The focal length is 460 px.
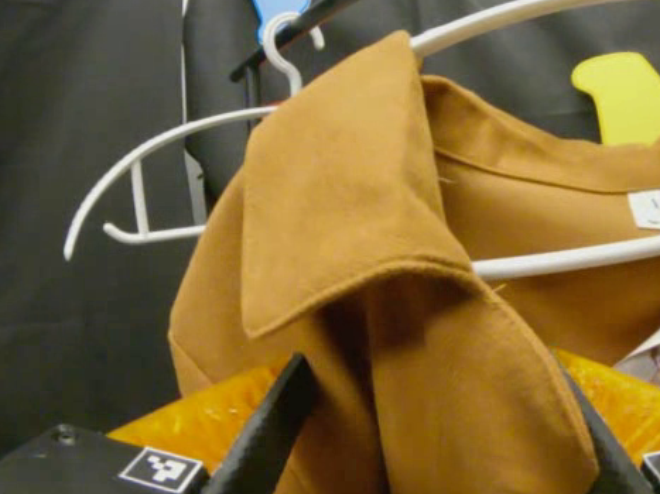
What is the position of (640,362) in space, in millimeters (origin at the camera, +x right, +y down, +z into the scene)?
(104, 52, 128)

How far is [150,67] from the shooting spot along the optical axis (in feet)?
2.677

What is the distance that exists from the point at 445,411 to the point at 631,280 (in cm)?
8.5

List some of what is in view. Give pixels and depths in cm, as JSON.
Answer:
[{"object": "brown jacket", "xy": [424, 352], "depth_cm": 9.9}]

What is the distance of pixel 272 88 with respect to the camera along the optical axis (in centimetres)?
81.5

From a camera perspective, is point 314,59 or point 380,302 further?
point 314,59

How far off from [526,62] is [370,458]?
0.647 meters

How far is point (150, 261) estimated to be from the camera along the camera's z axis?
834mm

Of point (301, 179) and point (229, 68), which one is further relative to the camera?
point (229, 68)

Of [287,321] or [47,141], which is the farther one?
[47,141]

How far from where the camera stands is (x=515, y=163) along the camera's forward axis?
0.136 metres

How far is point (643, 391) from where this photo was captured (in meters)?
0.087

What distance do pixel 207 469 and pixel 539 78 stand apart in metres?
0.670

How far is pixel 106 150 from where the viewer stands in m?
0.775

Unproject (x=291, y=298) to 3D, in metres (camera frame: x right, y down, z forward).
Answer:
(-0.008, 0.012, 0.090)

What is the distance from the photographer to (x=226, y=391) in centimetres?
11.6

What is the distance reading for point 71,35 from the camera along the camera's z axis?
0.698 m

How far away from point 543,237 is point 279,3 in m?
0.863
